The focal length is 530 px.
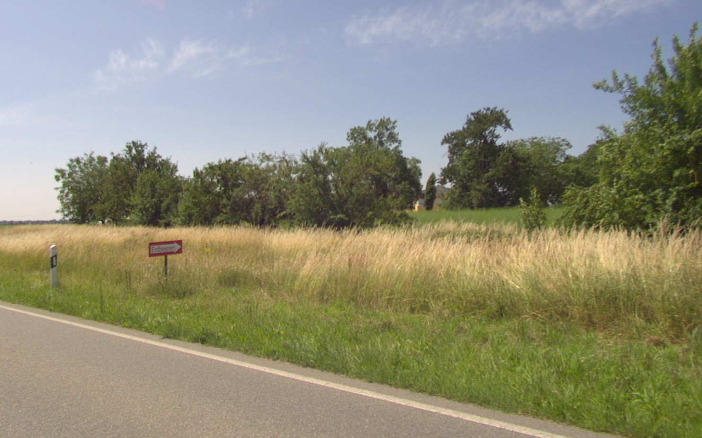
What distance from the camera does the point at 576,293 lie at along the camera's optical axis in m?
7.83

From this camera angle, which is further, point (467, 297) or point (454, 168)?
point (454, 168)

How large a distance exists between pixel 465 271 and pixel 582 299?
8.12 feet

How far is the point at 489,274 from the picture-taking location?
28.6ft

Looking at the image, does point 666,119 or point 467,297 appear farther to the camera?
point 666,119

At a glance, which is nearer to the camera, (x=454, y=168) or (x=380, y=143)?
(x=454, y=168)

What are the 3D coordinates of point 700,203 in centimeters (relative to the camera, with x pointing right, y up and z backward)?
(731, 33, -1232)

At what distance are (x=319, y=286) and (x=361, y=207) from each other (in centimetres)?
1137

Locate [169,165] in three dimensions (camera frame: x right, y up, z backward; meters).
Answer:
(-15.93, 4.57, -44.86)

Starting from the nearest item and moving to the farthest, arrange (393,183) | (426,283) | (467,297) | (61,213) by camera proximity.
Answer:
1. (467,297)
2. (426,283)
3. (61,213)
4. (393,183)

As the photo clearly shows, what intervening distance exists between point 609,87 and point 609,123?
1509mm

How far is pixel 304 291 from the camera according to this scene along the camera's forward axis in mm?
10577

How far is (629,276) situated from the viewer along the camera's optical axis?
7478 millimetres

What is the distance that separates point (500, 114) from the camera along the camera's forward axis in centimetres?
6026

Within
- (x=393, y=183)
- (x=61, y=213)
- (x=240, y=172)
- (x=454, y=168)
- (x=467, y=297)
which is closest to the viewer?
(x=467, y=297)

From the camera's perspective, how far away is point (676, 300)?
680cm

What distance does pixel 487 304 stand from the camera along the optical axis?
8.13m

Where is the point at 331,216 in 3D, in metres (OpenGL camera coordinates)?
(-0.82, 0.08, -21.19)

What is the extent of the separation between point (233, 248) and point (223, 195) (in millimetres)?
11626

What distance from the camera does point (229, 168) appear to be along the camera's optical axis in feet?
97.2

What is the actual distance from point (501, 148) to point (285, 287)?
2200 inches

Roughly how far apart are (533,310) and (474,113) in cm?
5456

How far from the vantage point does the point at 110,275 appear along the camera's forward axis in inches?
568
